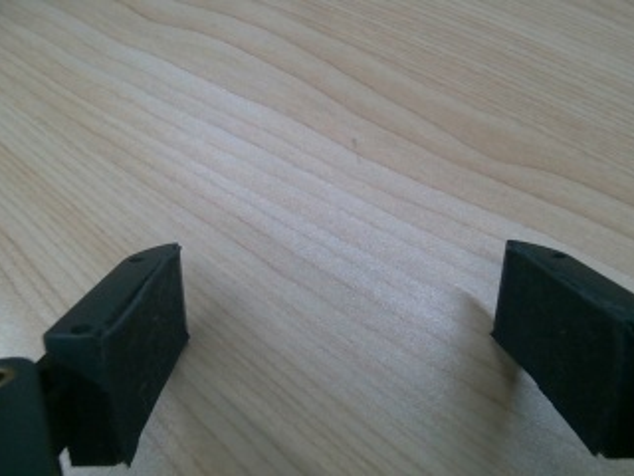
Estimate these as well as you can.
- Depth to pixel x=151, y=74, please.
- About 5.8 in
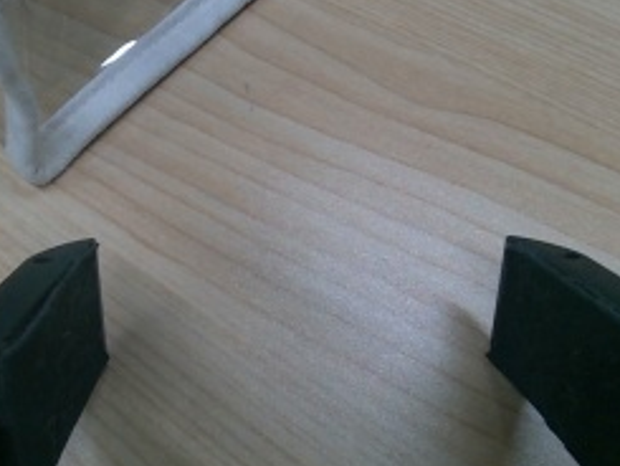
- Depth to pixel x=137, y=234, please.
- About 4.6 in
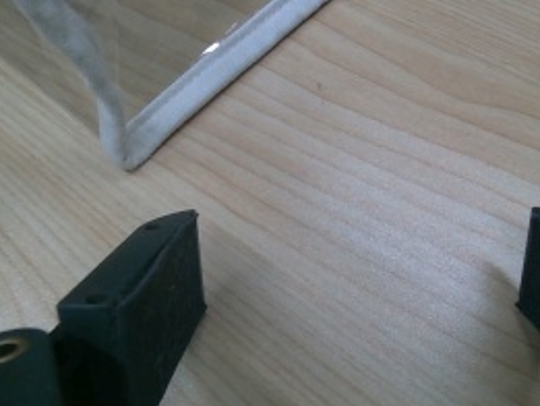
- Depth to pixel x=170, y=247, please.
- About 3.1 in
